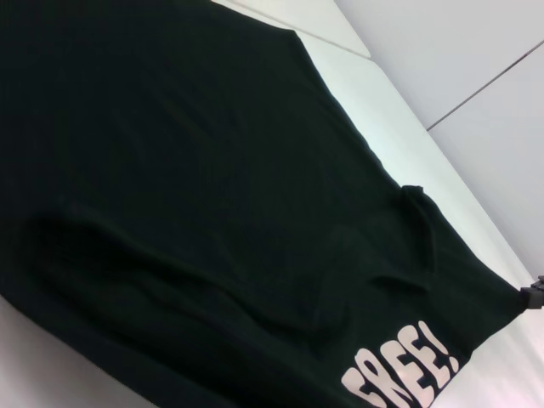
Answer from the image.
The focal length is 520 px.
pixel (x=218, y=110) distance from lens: 16.6 inches.
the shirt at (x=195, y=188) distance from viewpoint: 13.7 inches.
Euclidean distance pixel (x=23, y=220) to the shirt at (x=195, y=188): 4.9 inches.
